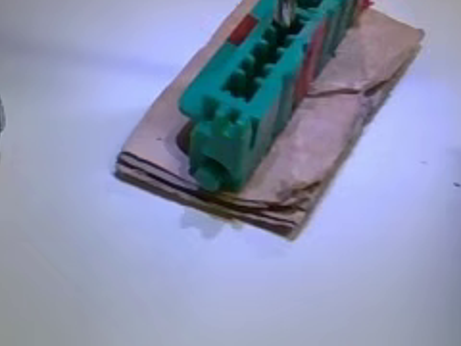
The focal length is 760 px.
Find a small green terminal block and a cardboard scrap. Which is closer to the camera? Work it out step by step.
Small green terminal block: at (241, 102), depth ≈ 9.6 cm
Cardboard scrap: at (377, 50), depth ≈ 12.2 cm
Compare the depths: 9.6 < 12.2
Closer: small green terminal block
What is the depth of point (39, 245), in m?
0.099
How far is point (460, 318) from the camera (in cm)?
9.3
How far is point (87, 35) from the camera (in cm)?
12.5
